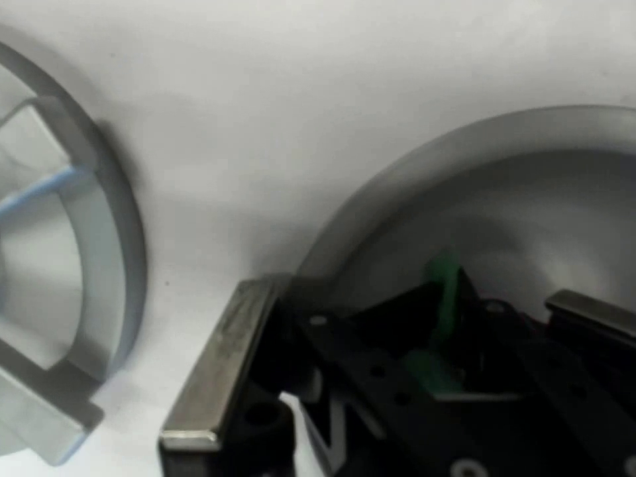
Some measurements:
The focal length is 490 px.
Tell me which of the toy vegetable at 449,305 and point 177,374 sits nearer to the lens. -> The toy vegetable at 449,305
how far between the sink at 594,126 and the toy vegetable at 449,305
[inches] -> 2.3 inches
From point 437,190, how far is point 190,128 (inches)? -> 2.7 inches
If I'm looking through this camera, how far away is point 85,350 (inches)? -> 5.8 inches
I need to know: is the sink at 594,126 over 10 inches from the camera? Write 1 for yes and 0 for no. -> 0
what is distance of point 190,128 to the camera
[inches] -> 5.3 inches
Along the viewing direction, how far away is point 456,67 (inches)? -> 4.8 inches
